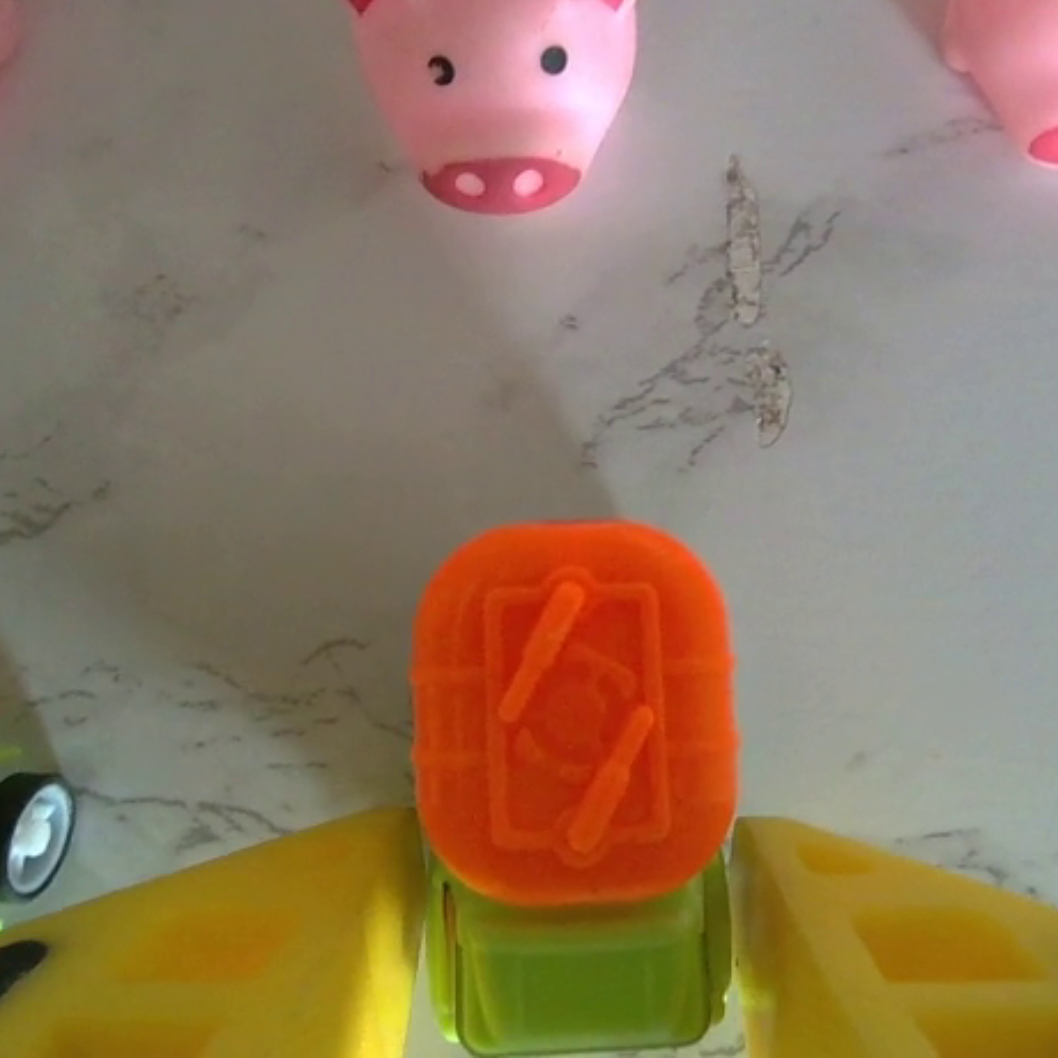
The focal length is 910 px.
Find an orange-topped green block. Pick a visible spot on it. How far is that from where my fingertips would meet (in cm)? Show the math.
Where the fingertips would meet: pixel (582, 862), depth ≈ 9.3 cm
Orange-topped green block: pixel (573, 718), depth ≈ 7.3 cm
Forward = object depth - fingertip depth = 7.3 - 9.3 = -2.0 cm
Right of the fingertips ≈ -0.1 cm
Down from the fingertips ≈ -1.9 cm
Total distance = sqrt(forward^2 + right^2 + down^2) = sqrt((-2.0)^2 + (-0.1)^2 + (-1.9)^2) = 2.8 cm
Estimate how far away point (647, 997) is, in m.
0.080
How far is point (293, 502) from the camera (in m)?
0.105
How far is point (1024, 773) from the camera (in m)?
0.100
